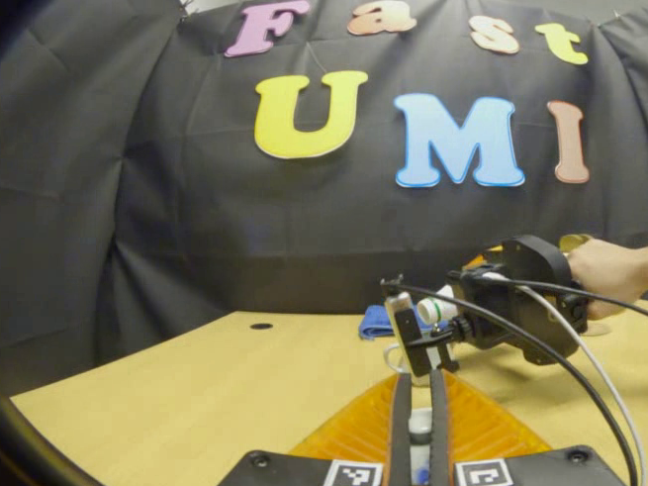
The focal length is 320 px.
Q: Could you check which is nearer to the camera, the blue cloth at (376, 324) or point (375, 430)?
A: point (375, 430)
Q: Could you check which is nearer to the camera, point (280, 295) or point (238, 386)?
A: point (238, 386)
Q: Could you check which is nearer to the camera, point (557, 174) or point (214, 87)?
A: point (557, 174)
